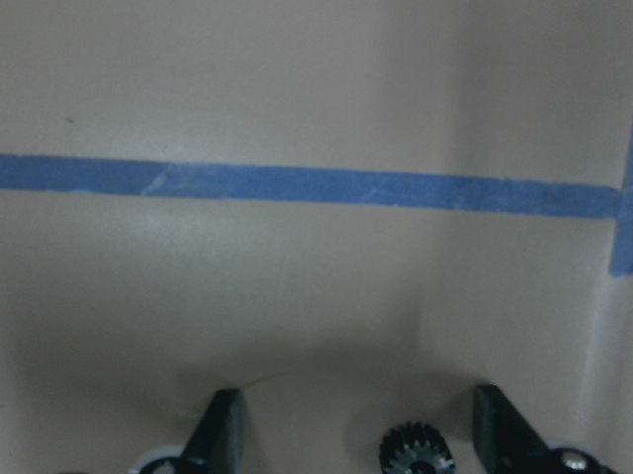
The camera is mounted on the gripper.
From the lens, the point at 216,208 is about 13.4 centimetres away.
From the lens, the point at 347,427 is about 14.7 centimetres away.
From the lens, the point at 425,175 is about 13.3 centimetres away.
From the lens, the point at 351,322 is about 14.1 centimetres away.
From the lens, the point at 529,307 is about 14.1 centimetres away.
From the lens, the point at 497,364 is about 14.4 centimetres away.
